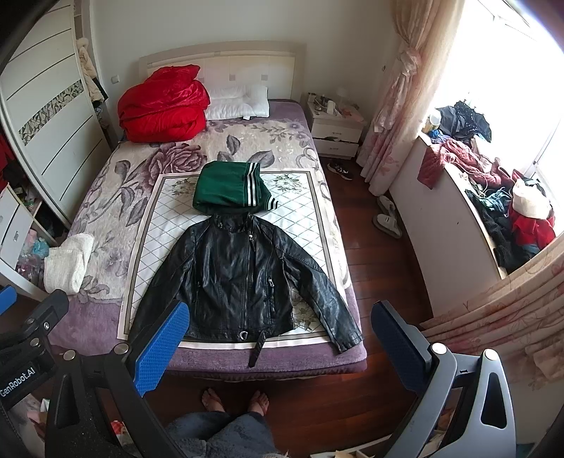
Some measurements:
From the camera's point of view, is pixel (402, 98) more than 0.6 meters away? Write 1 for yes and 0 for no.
1
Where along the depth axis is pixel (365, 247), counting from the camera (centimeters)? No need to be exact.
168 centimeters
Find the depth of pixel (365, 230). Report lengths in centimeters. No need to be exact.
177 centimeters
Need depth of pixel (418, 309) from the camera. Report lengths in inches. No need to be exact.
55 inches
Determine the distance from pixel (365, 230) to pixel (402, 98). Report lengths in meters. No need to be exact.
1.20 meters
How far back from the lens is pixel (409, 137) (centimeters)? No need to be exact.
142 centimeters
